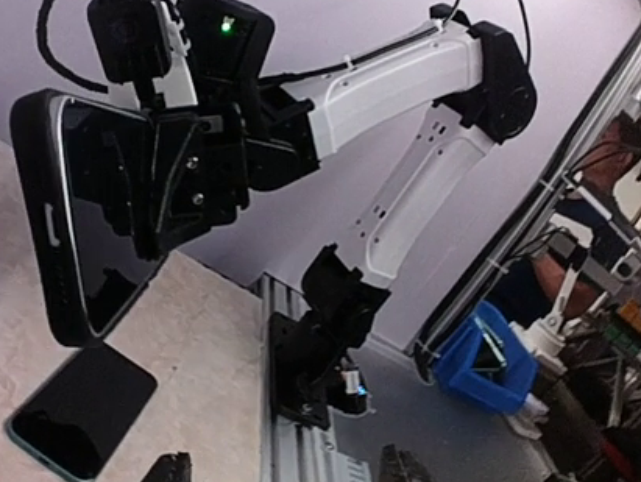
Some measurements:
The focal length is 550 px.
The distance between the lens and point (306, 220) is 81.7cm.
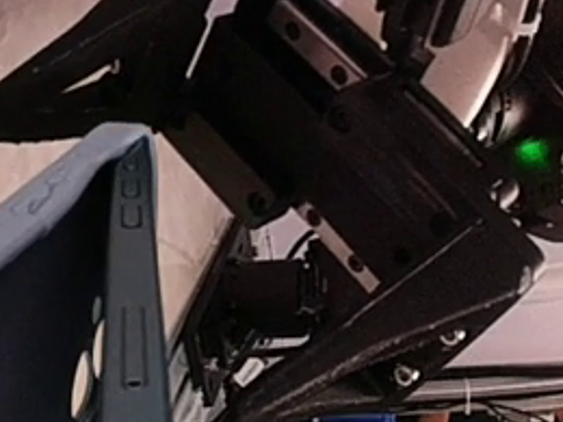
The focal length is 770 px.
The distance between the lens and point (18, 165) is 30.2cm.
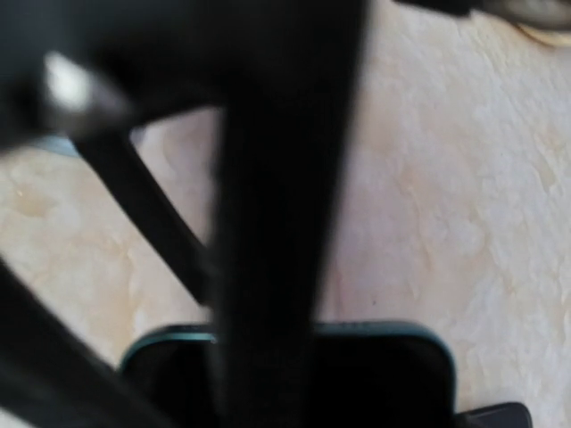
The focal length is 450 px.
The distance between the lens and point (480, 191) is 30.8cm.
